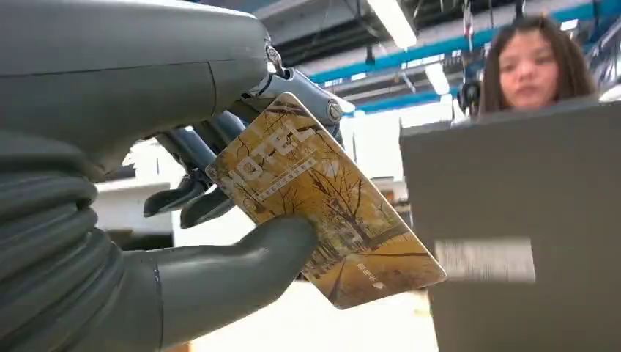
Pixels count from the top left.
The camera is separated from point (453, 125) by 25.0 centimetres.
